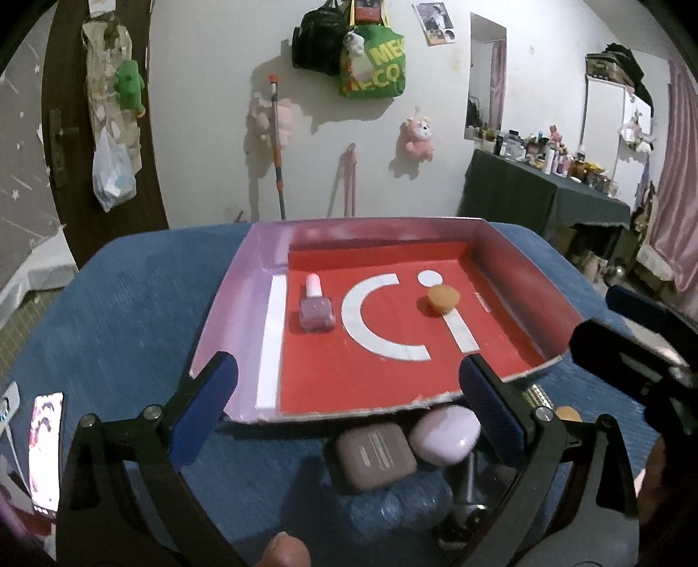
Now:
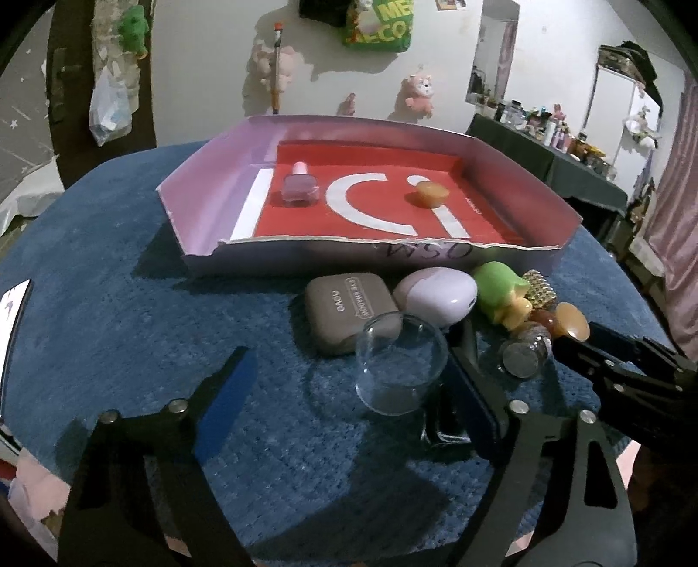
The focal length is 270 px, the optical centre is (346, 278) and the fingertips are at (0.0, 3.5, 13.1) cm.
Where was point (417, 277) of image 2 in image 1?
[429, 424]
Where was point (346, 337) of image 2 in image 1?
[373, 484]
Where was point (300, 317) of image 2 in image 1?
[334, 464]
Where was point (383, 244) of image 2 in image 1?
[401, 409]
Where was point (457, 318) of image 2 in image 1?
[463, 456]
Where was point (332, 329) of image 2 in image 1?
[363, 481]
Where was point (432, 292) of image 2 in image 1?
[441, 443]
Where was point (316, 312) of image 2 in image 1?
[348, 466]
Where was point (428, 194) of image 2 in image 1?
[441, 305]
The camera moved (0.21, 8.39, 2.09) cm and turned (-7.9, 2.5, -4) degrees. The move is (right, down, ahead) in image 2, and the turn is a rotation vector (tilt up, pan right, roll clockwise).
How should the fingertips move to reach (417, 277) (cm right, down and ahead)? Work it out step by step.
In image 1: (429, 424)
Lens distortion: too large to triangulate
Depth ≈ 15.6 cm
Right of the camera = (x - centre x) · depth / focal length = (417 - 346) · 15.6 / 270 = 4.1 cm
Down from the camera = (y - centre y) · depth / focal length = (277 - 278) · 15.6 / 270 = -0.1 cm
From the fingertips = (right, down, depth) - fingertips = (4.1, -0.1, 15.6) - (0.0, 3.5, 13.1) = (4.1, -3.6, 2.5) cm
Between the fingers? no
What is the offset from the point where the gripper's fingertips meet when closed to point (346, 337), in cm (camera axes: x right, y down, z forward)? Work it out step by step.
In image 1: (373, 484)
Lens distortion: too large to triangulate
Depth ≈ 13.3 cm
Right of the camera = (x - centre x) · depth / focal length = (346 - 346) · 13.3 / 270 = 0.0 cm
Down from the camera = (y - centre y) · depth / focal length = (337 - 278) · 13.3 / 270 = 2.9 cm
From the fingertips = (right, down, depth) - fingertips = (0.0, 2.9, 13.3) - (0.0, 3.5, 13.1) = (0.0, -0.6, 0.2) cm
Between the fingers? yes
